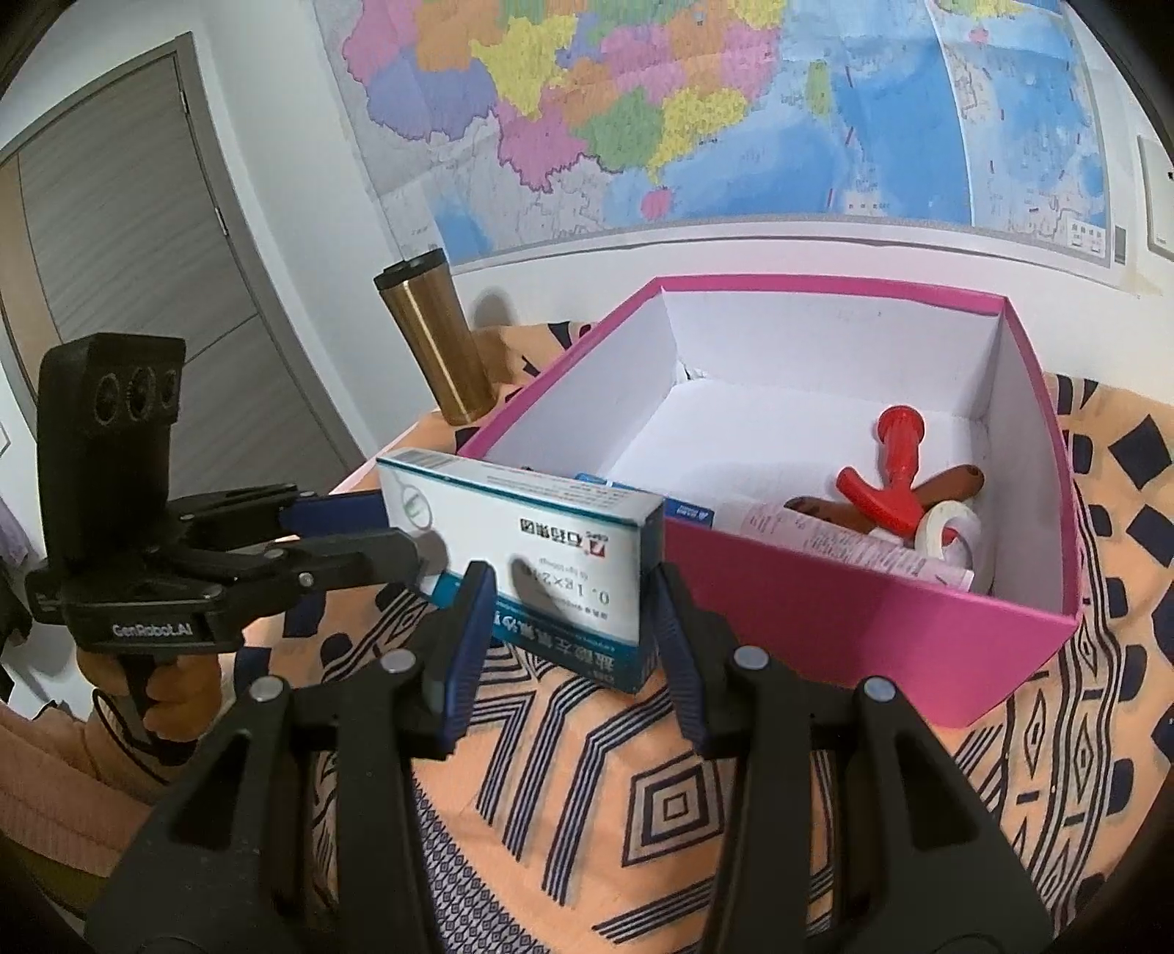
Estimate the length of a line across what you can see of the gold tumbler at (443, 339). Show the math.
True size ≈ 6.8 cm
Edge pixels: (411, 352), (469, 330)
Size in the image = sqrt((469 - 411)^2 + (352 - 330)^2) = 62 px
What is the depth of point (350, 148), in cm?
56.2
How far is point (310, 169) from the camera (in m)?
0.679
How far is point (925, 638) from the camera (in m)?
0.107
